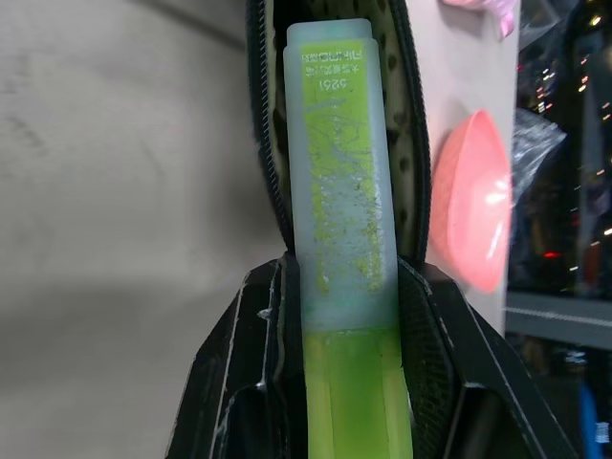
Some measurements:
distance from camera to the highlighter seen at [339, 240]	3.6 inches
estimated depth of the point at [315, 85]	3.7 inches
estimated 3D distance, the point at [391, 89] to the highlighter seen at [339, 240]	1.7 inches
deeper of the point at [476, 200] and the point at [391, 89]	the point at [476, 200]
depth of the point at [17, 185]	4.1 inches
the point at [499, 198]/the point at [56, 285] farther from lens	the point at [499, 198]
camera-to-point at [410, 230] distance	3.9 inches
